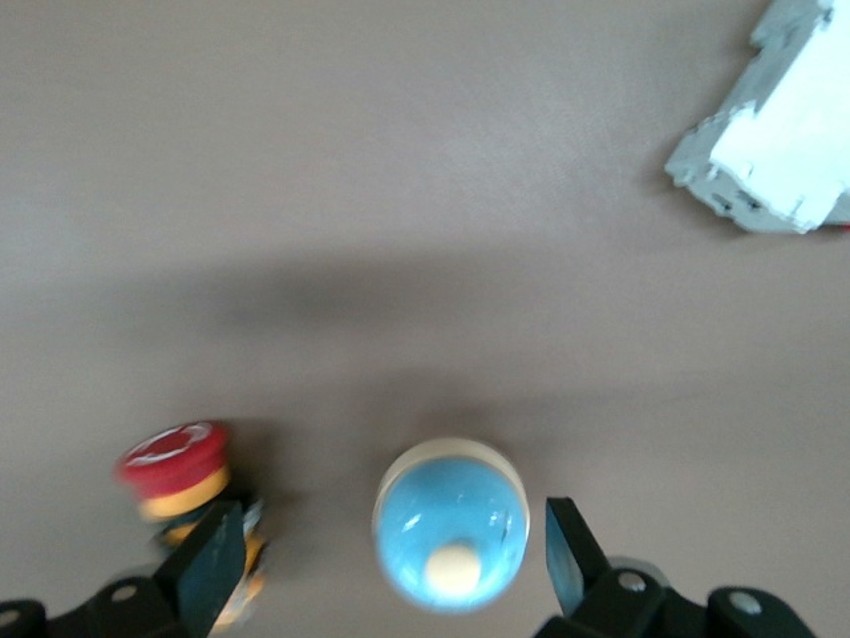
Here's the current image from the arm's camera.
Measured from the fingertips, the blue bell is 3 centimeters away.
